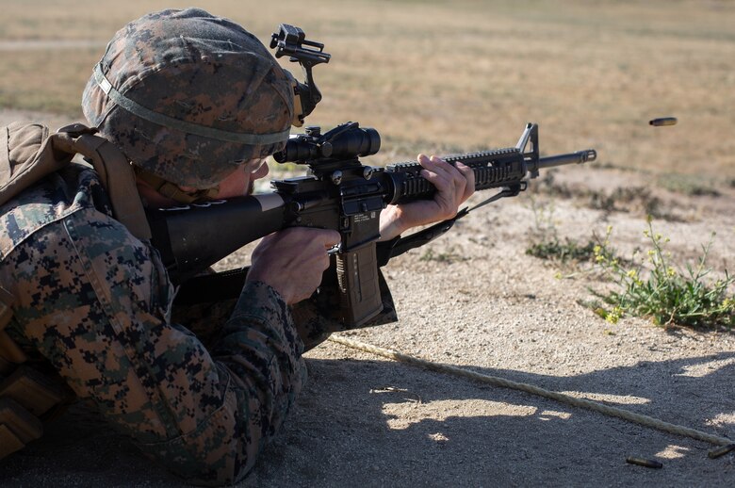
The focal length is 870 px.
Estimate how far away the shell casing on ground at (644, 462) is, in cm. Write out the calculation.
Endpoints: (625, 460), (663, 465)
Real size: about 14.5 cm
Size in pixels = sqrt((663 - 625)^2 + (465 - 460)^2) = 38 px
Depth = focal length * real size / size in pixels = 870 * 14.5 / 38 = 332.0 cm
